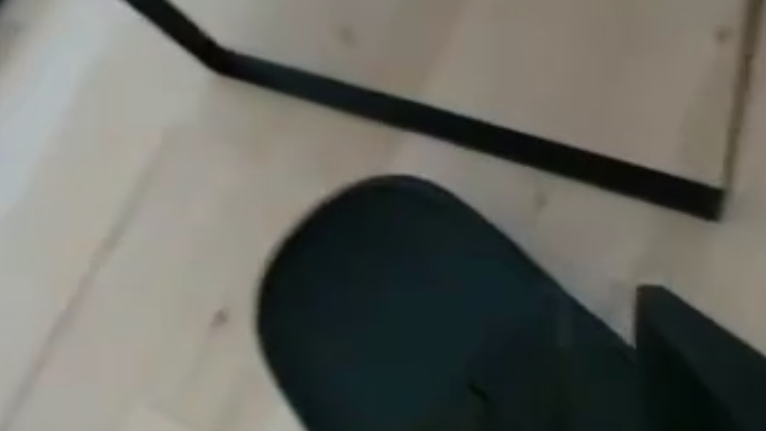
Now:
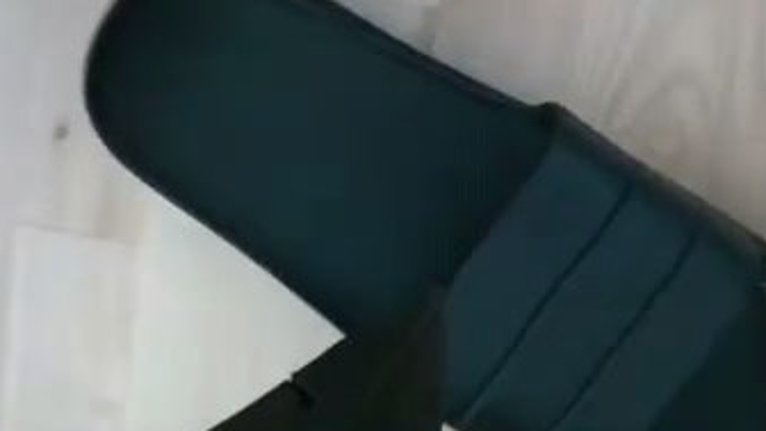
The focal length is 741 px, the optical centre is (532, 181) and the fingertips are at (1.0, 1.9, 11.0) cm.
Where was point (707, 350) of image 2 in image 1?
out of view
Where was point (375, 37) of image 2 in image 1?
[548, 287]
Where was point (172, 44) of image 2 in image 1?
[355, 254]
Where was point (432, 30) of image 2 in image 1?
[616, 301]
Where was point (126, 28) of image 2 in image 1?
[317, 228]
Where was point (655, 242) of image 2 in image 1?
out of view
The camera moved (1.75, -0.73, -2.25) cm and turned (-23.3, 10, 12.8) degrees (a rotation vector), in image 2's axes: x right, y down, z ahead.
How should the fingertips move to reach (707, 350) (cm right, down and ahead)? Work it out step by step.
In image 1: out of view, so can't triangulate
Depth ≈ 22.4 cm
Right of the camera = (x - centre x) · depth / focal length = (707 - 532) · 22.4 / 741 = 5.3 cm
Down from the camera = (y - centre y) · depth / focal length = (350 - 181) · 22.4 / 741 = 5.1 cm
From the fingertips = (right, down, depth) - fingertips = (5.3, 5.1, 22.4) - (1.0, 1.9, 11.0) = (4.3, 3.2, 11.4) cm
Between the fingers? no
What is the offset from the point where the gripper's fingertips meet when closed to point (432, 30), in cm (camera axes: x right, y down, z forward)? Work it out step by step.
In image 1: (616, 301)
Lens distortion: small
With the camera's turn undone = (616, 301) rotated by (23.3, -10, -12.8) degrees = (476, -11)
Parallax in x = 476 - 432 = 44 px
Pixels from centre = 476 - 532 = -56 px
Depth = (focal length · move right - pixels from centre · move ahead) / parallax = (741 · 1.75 - (-56) · (-2.25)) / 44 = (1296.75 - 126) / 44 = 1170.75 / 44 = 26.6 cm
Right of the camera = (x - centre x) · depth / focal length = (432 - 532) · 26.6 / 741 = -3.6 cm
Down from the camera = (y - centre y) · depth / focal length = (30 - 181) · 26.6 / 741 = -5.4 cm
From the fingertips = (right, down, depth) - fingertips = (-3.6, -5.4, 26.6) - (1.0, 1.9, 11.0) = (-4.6, -7.3, 15.6) cm
Between the fingers? no
